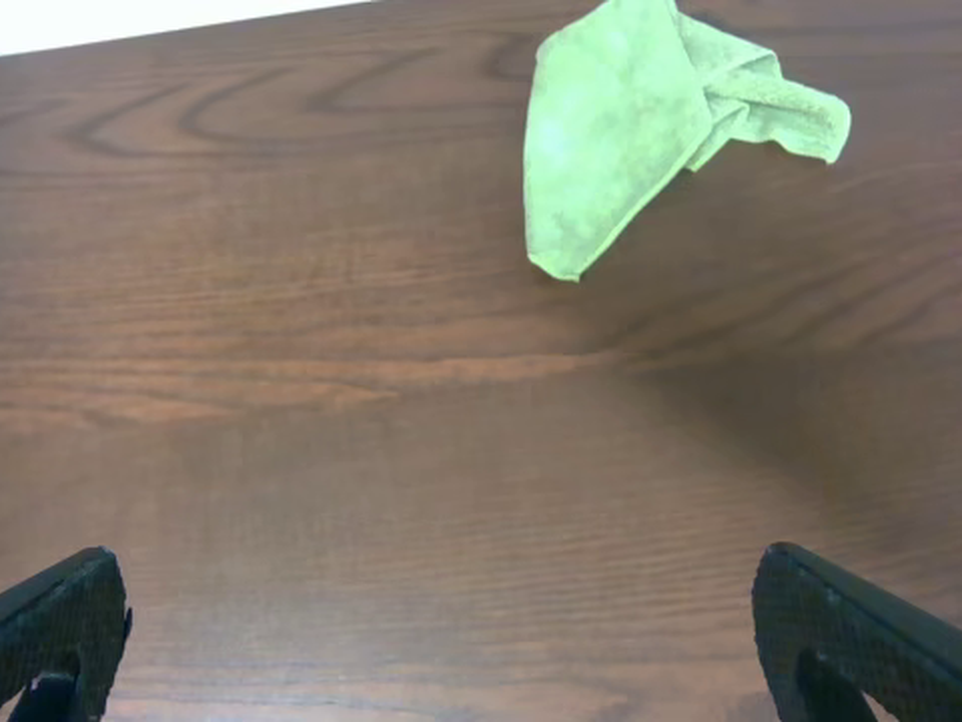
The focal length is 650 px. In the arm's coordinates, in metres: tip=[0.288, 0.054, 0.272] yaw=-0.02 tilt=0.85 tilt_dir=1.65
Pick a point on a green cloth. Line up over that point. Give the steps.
Green cloth: at (656, 87)
Spot straight below the gripper: (488, 632)
Error right in the picture ≈ 0.120 m
Error up in the picture ≈ 0.330 m
Picture right, in the arm's axes = (cos(yaw), sin(yaw)) = (cos(-0.02), sin(-0.02)) = (1.000, -0.020)
Picture up, in the arm's axes = (-sin(yaw), cos(yaw)) = (0.020, 1.000)
Move = error right × picture right + error up × picture up = 0.120 × (1.000, -0.020) + 0.330 × (0.020, 1.000) = (0.127, 0.328) m
New position = tip + move = (0.288, 0.054) + (0.127, 0.328) = (0.415, 0.382) m
Distance to move = √(0.127² + 0.328²) = 0.352 m
Already lined up (within 0.02 m)? 0.352 ≥ 0.02, so no
